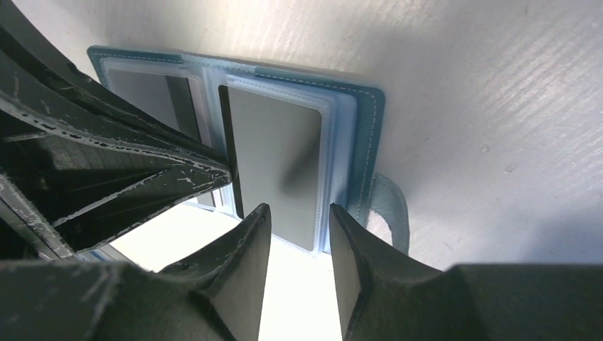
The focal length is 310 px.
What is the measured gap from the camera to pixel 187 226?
243mm

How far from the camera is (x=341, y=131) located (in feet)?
0.43

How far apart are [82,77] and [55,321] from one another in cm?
11.9

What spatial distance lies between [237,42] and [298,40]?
30mm

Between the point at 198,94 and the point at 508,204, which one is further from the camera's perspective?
the point at 198,94

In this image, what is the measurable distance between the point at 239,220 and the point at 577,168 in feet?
0.56

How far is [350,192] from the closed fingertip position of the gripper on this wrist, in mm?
26

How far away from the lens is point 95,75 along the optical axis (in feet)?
0.63

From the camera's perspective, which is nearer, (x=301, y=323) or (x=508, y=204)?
(x=508, y=204)

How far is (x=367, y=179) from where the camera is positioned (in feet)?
0.46

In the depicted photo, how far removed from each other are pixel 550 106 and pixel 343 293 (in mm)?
92

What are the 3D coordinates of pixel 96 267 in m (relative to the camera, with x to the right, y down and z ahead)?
(-0.023, 0.011, 0.034)

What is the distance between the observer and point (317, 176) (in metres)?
0.15

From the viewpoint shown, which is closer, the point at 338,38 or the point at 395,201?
the point at 338,38

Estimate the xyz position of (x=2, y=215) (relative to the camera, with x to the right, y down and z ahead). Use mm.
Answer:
(-106, 15, 108)

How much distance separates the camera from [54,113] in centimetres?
9.6

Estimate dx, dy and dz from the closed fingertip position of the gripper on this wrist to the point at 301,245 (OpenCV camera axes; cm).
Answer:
(0.1, 2.5, 3.3)

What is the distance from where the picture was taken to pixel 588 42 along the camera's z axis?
3.51 inches

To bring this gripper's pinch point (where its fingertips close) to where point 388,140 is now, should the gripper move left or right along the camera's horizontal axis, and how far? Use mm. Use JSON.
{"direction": "right", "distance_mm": 38}

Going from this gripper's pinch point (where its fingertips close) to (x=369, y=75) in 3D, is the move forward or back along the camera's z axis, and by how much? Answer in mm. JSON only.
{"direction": "back", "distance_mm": 29}

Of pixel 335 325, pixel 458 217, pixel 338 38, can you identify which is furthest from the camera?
pixel 335 325

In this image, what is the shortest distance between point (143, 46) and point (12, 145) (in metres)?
0.09

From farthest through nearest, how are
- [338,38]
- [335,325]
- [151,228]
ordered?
[151,228] → [335,325] → [338,38]

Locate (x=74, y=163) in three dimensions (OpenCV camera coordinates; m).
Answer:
(-0.090, -0.004, 0.120)

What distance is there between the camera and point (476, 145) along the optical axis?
0.387 feet

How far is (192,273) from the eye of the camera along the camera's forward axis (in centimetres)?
6.7

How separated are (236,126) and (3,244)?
0.328ft
